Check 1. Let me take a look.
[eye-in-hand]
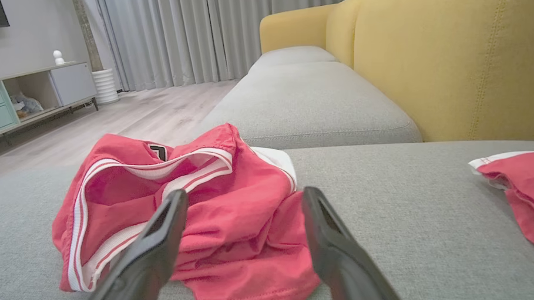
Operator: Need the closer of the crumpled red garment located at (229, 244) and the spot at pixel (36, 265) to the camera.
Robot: The crumpled red garment located at (229, 244)
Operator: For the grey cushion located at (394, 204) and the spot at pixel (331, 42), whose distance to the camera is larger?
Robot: The spot at pixel (331, 42)
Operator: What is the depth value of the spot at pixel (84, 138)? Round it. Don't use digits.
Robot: Two hundred one centimetres
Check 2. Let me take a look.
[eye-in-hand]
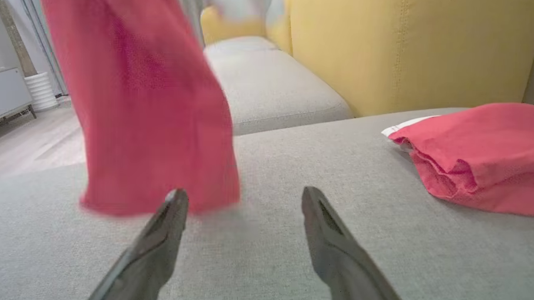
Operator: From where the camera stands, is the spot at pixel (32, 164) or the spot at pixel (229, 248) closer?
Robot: The spot at pixel (229, 248)
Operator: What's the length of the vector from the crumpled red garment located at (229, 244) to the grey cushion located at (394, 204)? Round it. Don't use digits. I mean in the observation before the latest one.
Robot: Eighteen centimetres
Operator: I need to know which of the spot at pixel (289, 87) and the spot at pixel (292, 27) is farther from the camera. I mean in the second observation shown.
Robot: The spot at pixel (292, 27)
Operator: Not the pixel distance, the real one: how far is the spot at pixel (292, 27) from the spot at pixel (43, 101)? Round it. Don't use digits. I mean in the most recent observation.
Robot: Two hundred seventy-five centimetres
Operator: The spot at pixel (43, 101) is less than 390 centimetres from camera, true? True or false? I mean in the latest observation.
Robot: True
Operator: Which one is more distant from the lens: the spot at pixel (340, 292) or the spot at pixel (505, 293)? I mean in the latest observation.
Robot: The spot at pixel (505, 293)
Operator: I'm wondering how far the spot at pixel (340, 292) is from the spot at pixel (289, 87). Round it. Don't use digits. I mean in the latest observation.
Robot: Seventy-six centimetres
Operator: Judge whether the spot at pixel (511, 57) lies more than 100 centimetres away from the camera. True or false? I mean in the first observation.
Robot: False
